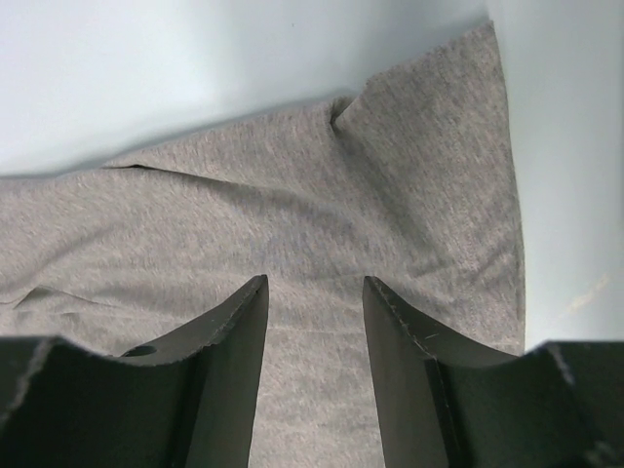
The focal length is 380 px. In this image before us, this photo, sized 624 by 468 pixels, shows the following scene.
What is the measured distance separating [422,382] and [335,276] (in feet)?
0.448

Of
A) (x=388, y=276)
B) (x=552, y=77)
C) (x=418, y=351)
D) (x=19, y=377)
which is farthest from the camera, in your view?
(x=388, y=276)

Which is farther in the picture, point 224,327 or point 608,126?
point 608,126

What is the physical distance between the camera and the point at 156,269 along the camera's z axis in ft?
0.928

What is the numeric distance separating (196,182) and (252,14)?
97 millimetres

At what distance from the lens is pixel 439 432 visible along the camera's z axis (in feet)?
0.204

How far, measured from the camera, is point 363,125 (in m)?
0.169

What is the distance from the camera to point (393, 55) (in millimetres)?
170

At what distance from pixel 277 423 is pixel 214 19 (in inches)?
11.91

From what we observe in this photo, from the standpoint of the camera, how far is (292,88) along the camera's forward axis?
7.68 inches

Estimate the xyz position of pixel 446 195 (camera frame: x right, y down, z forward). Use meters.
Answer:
(0.065, -0.016, 0.176)

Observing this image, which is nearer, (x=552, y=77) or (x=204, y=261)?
(x=552, y=77)

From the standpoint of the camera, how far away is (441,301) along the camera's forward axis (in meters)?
0.197

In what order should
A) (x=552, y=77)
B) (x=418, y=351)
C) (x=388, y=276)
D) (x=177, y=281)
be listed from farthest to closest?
1. (x=177, y=281)
2. (x=388, y=276)
3. (x=552, y=77)
4. (x=418, y=351)

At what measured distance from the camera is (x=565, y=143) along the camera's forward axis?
159 mm

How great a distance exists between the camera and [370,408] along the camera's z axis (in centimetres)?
26.8

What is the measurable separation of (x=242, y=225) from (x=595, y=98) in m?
0.182

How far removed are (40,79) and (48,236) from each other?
5.04 inches

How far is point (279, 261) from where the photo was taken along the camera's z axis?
0.219 m

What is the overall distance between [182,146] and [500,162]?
167 millimetres

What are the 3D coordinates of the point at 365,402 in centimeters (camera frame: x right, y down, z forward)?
(4.0, 12.6, 26.6)

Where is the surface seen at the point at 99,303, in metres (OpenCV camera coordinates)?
(-0.185, 0.066, 0.326)
